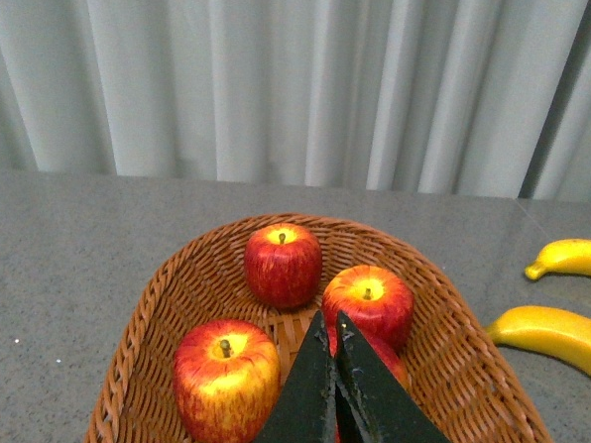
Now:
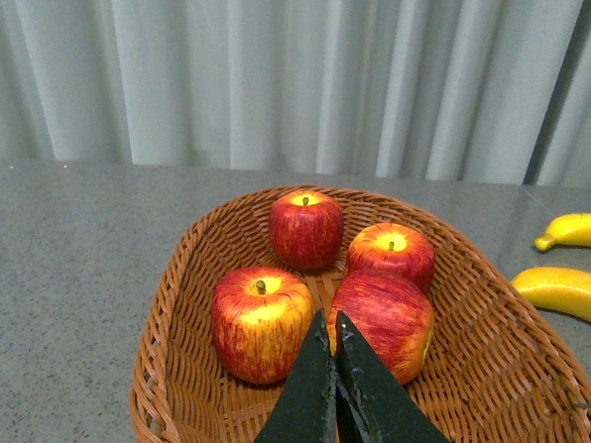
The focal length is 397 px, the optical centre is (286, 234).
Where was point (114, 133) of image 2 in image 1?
[98, 141]
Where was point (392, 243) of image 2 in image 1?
[368, 290]
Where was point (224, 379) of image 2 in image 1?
[188, 439]
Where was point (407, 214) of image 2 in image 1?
[389, 249]
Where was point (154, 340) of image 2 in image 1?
[106, 415]
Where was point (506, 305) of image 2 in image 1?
[483, 366]
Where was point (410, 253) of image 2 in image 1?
[386, 303]
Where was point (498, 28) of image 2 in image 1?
[495, 36]
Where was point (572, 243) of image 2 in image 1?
[564, 271]
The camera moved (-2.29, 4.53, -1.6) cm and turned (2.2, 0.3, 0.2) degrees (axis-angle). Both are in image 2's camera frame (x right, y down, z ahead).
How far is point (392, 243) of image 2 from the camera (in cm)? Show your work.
Same point in image 1: (368, 290)
Lens distortion: small
With the camera's turn undone = (368, 290) rotated by (-2.2, -0.3, -0.2) degrees = (367, 305)
Disparity in y = 305 - 243 = 62 px
Pixels from centre = 305 - 234 = 71 px
Depth = (focal length × move down - pixels from centre × move ahead) / disparity = (397 × 4.53 - 71 × (-1.6)) / 62 = (1798.41 - (-113.6)) / 62 = 1912.01 / 62 = 30.8 cm
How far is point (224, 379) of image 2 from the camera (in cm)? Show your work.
Same point in image 1: (188, 439)
Lens distortion: small
With the camera's turn undone = (188, 439) rotated by (-2.2, -0.3, -0.2) degrees = (184, 459)
Disparity in y = 459 - 379 = 80 px
Pixels from centre = 459 - 234 = 225 px
Depth = (focal length × move down - pixels from centre × move ahead) / disparity = (397 × 4.53 - 225 × (-1.6)) / 80 = (1798.41 - (-360)) / 80 = 2158.41 / 80 = 27.0 cm
